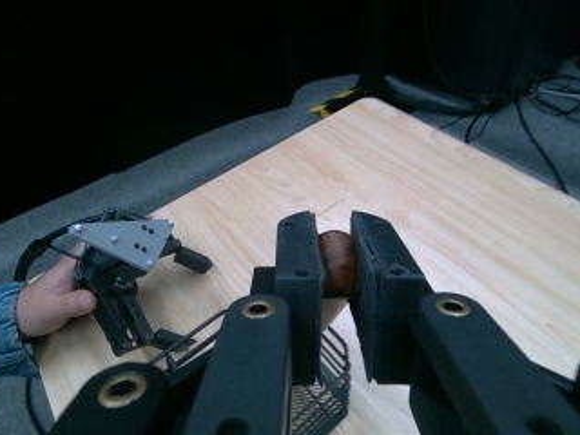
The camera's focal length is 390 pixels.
| real distance the handle at (336, 261) to the spot at (356, 305) (cm) | 1.2 |
| estimated depth of the handle at (336, 261) (cm) | 10.0 |
| which farther the spot at (341, 116) or the spot at (98, 367) | spot at (341, 116) |
| the spot at (227, 176) distance from lens (cm) | 56.9 |
| depth to the spot at (127, 298) (cm) | 36.8 |
| distance camera to the spot at (356, 305) (cm) | 9.6 |
| camera depth of the spot at (232, 116) (cm) | 160.6 |
